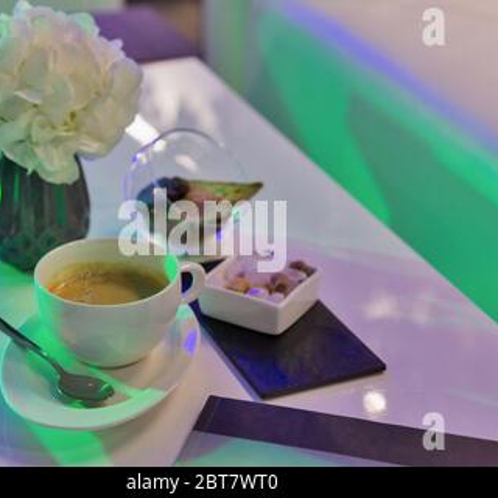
**How distant is the white coffee cup at (112, 319) from the white saucer at (125, 380)?**
about 53 millimeters

**How wide is the white coffee cup at (112, 319), for grasping purposes?**
about 89 millimeters

**How long is the white square dish at (256, 305), as best you can tell?**
about 85 millimeters

**What's the physical length of the white saucer at (125, 380)?**
about 132 millimeters

**How wide must the gripper open to fit around the white square dish at (256, 305)?**
about 58 millimeters

